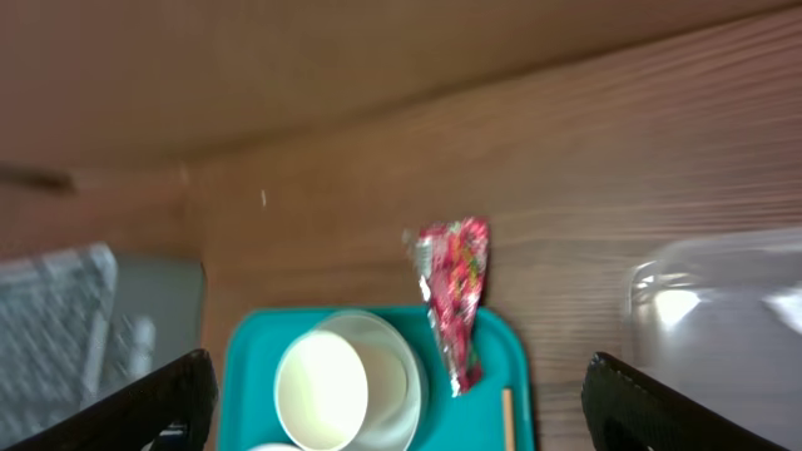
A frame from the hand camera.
Tell me which way, left or right, the TCP should go for the cup at [341, 377].
Answer:
Left
Should the arm shift up or down, in the image from its camera, to be aimed at the cup at [341, 377]?
Answer:
Down
Is 4 inches more than the distance from the fingertips to the white plate at [355, 325]? Answer yes or no.
Answer:
No
How far is it, along the gripper's heading, from the fingertips to the cup at [341, 377]? Spell it out.
Answer:
Five inches
